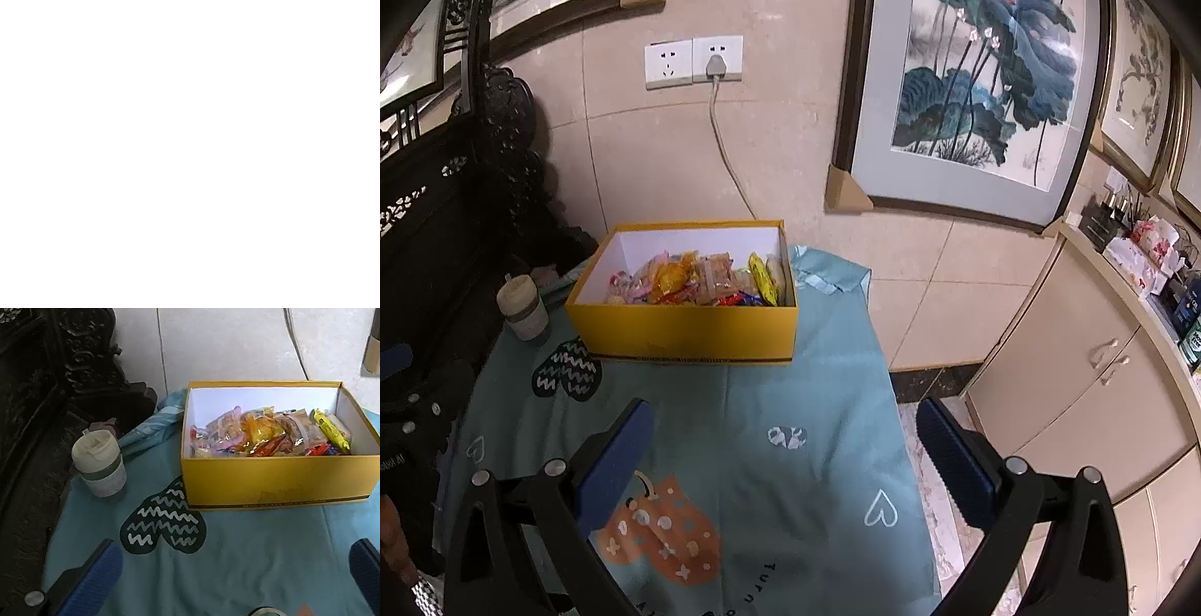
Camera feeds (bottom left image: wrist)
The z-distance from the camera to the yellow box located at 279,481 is 40 cm.
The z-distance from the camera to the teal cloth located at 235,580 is 37 cm.
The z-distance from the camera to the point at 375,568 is 7 cm.
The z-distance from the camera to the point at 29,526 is 37 cm.
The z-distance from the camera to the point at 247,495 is 42 cm.
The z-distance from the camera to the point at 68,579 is 8 cm.
